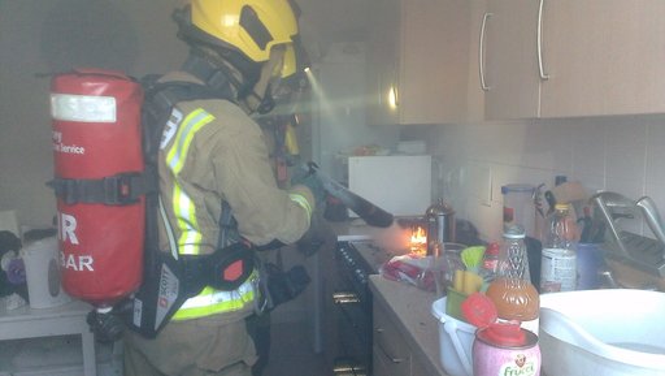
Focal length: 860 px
Side to side, the width of the red air cylinder is about 0.20 meters.
To grasp the air cylinder strap, the gripper must open about 0.06 meters.
Seen from the camera, of the glass bottle at (514, 282) and the air cylinder strap the further one is the air cylinder strap.
